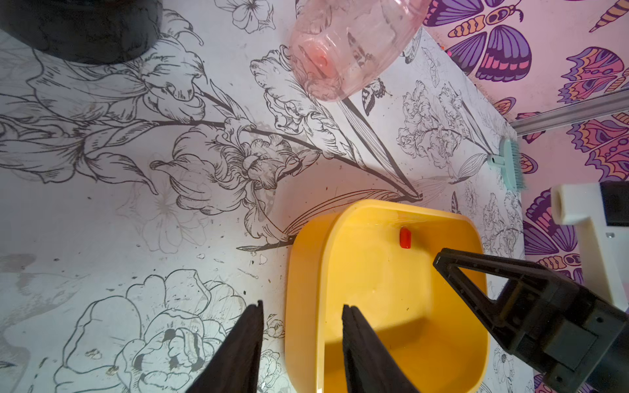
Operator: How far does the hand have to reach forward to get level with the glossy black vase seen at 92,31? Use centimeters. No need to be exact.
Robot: 8
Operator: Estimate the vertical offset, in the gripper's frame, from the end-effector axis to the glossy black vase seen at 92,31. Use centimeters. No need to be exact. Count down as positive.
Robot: -11
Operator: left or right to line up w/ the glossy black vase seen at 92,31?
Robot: left
